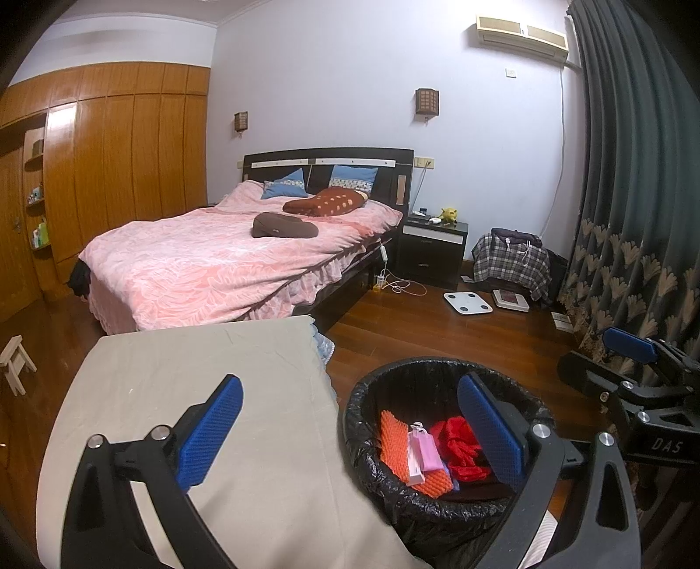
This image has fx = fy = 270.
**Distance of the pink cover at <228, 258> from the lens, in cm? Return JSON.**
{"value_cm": 91.5}

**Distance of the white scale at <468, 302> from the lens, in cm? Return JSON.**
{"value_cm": 175.8}

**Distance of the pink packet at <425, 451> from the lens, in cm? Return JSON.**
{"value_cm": 37.9}

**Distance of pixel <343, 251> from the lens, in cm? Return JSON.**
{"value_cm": 138.2}

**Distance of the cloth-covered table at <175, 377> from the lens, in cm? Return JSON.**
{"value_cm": 41.1}

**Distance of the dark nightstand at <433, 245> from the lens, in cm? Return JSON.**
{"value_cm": 186.5}

